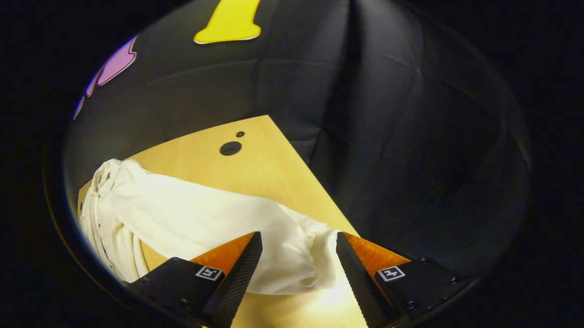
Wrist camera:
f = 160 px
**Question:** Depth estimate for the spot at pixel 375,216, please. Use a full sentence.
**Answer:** Judging by eye, the spot at pixel 375,216 is 527 mm from the camera.

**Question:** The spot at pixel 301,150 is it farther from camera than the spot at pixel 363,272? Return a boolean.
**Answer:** True

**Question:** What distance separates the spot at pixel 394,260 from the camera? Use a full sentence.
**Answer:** Looking through the camera, the spot at pixel 394,260 is about 70 mm away.

